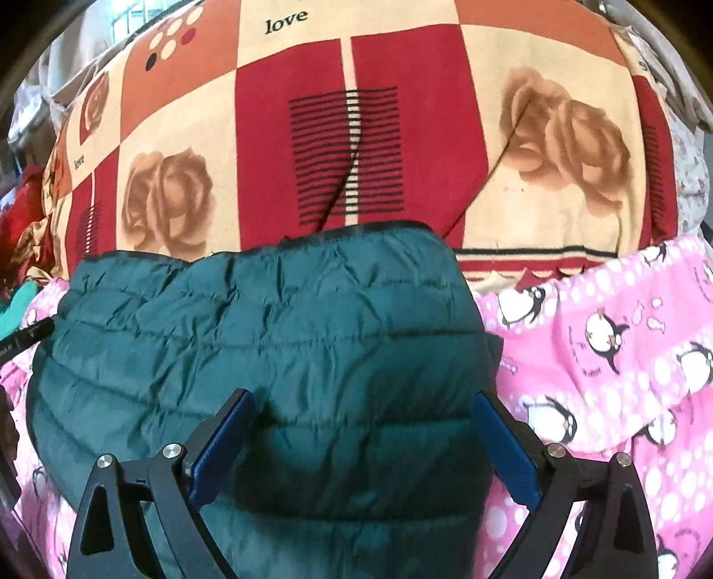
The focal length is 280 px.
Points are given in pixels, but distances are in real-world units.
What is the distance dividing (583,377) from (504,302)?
0.104 meters

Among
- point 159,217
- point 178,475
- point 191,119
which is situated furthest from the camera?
point 159,217

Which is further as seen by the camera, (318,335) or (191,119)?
(191,119)

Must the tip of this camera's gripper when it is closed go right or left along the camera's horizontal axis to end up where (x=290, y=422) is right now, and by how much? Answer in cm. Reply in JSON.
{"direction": "left", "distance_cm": 3.1}

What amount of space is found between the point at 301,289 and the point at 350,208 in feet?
0.409

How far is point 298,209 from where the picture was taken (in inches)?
9.98

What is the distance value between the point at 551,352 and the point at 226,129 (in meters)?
0.407

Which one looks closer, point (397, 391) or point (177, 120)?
point (397, 391)

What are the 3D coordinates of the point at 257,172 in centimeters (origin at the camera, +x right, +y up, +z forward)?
(-10.7, 15.1, 24.6)

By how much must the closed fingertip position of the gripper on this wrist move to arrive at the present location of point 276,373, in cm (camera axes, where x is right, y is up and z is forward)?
(-4.1, 0.8, -0.1)

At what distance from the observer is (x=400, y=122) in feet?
0.708

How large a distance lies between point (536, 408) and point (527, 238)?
0.533ft

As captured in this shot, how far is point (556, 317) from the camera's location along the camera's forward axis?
203mm

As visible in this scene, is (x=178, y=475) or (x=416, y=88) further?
(x=416, y=88)

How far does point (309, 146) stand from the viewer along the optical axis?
232 mm

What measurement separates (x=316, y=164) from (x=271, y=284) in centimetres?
14.5

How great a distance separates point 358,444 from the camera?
104 mm

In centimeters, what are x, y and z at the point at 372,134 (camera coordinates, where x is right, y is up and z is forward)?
(1.3, 17.6, 22.4)

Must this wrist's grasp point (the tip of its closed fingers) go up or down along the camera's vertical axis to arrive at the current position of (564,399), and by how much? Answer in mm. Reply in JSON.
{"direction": "down", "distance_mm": 32}

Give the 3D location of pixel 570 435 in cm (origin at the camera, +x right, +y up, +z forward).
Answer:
(16.5, -9.4, 15.2)

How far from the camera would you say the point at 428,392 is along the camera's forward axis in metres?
0.113

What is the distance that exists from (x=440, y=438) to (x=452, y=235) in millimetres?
196

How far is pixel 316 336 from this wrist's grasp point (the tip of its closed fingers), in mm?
35

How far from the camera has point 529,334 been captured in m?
0.216

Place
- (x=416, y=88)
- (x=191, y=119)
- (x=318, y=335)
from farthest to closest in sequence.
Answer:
(x=191, y=119) > (x=416, y=88) > (x=318, y=335)

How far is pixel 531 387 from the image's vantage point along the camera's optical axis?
190 millimetres

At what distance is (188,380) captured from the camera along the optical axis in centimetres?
13.0
